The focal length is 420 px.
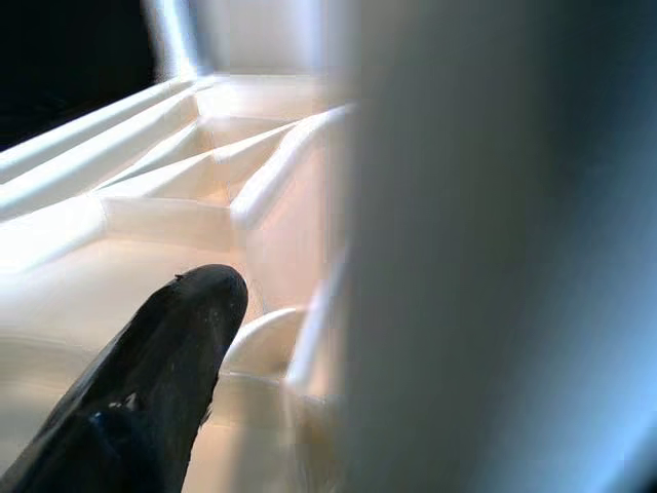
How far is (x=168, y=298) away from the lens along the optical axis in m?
0.08

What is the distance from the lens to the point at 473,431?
101mm

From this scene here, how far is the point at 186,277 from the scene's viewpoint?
0.10 metres

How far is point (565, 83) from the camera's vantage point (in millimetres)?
112

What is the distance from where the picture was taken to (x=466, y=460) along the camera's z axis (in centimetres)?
10.0

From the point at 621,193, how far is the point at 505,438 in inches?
3.04

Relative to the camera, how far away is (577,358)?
0.10m

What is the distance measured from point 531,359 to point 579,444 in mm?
21

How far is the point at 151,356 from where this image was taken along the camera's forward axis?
6.3 cm

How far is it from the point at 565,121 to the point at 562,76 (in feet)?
0.04

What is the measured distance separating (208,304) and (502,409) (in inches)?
2.95

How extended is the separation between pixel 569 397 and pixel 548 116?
3.02 inches

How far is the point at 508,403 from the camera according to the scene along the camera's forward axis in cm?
10.0

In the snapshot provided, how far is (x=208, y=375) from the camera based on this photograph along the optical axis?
0.08 m

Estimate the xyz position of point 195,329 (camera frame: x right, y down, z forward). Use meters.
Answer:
(-0.023, 0.015, 0.073)

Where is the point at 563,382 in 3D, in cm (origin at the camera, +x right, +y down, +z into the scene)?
(5.6, 3.4, 9.7)

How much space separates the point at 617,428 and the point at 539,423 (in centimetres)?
1.6

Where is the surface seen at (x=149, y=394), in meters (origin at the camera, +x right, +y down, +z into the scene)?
(-0.026, 0.022, 0.060)
